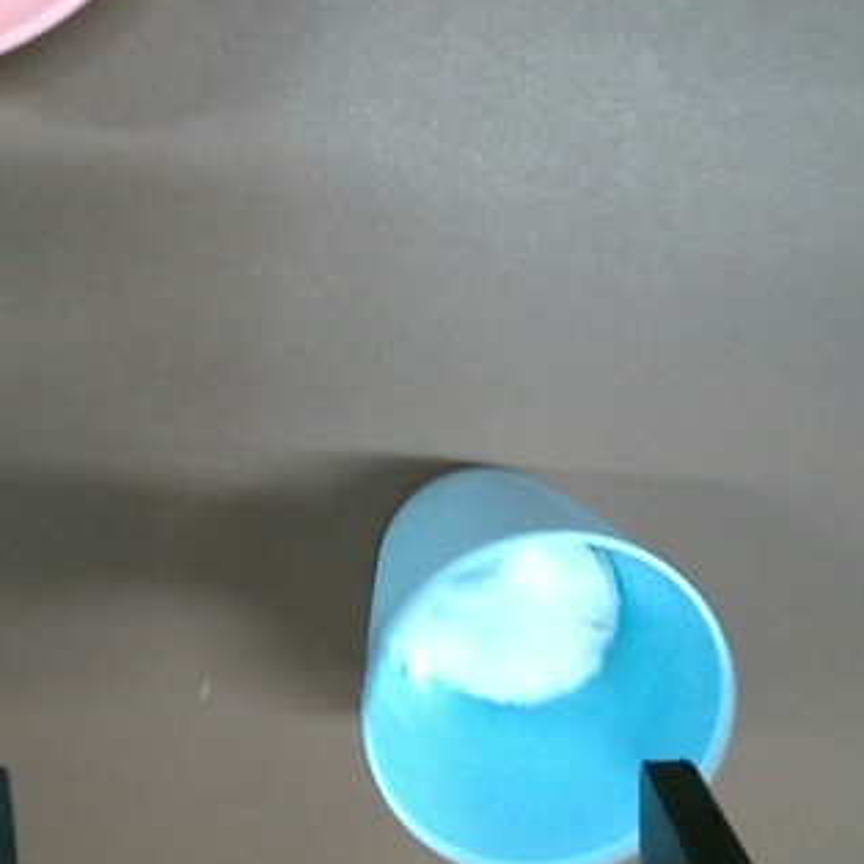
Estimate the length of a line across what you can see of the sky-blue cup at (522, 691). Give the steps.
Physical span ≈ 8.1 cm
Edges: (424, 840), (623, 540)
Span in the image = √((623 - 424)² + (840 - 540)²) = 360 px
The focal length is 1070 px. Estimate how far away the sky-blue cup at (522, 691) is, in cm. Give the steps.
Distance = focal length × physical span / span in the image = 1070 × 8.1 / 360 = 24.1 cm
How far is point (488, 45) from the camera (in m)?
0.259
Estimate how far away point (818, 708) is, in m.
0.307
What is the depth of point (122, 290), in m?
0.263
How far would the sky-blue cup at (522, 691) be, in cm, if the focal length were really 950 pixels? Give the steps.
Distance = focal length × physical span / span in the image = 950 × 8.1 / 360 = 21.4 cm
